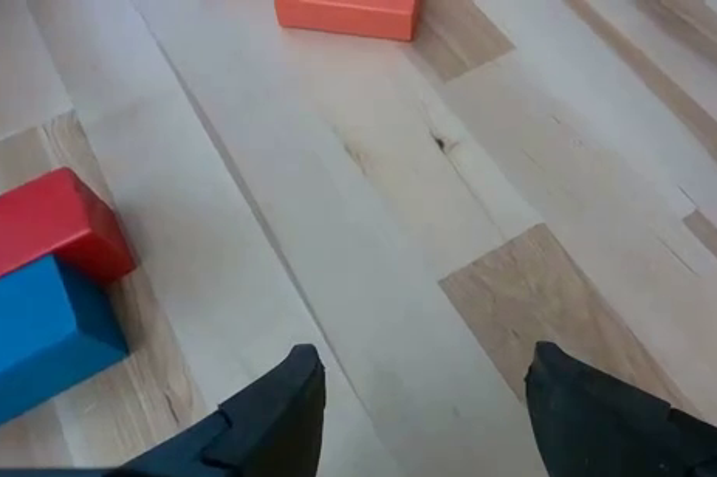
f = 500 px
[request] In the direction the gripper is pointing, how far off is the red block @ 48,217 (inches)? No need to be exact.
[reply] 2 in
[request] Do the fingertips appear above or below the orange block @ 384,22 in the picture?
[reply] below
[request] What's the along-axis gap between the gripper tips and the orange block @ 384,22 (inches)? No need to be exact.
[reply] 5 in
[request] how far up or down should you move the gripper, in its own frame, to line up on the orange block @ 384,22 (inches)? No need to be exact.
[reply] 3 in up
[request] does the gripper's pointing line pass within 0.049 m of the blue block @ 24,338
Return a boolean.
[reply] false
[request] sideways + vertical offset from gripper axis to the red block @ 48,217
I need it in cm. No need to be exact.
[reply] 11 cm left, then 2 cm up
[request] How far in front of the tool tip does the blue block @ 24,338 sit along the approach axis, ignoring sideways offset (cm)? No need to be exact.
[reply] 3 cm
